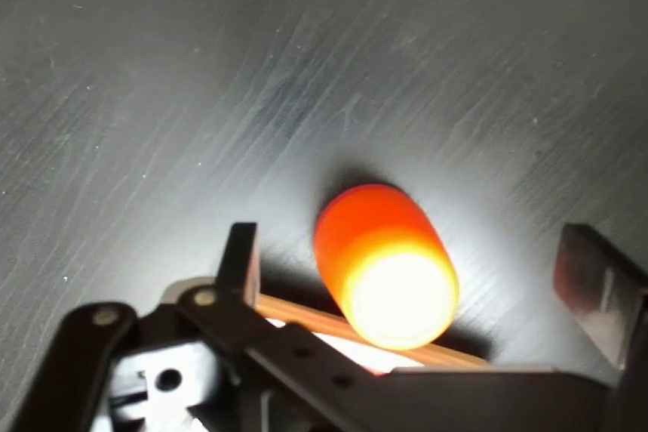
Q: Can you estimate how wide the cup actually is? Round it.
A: 6 centimetres
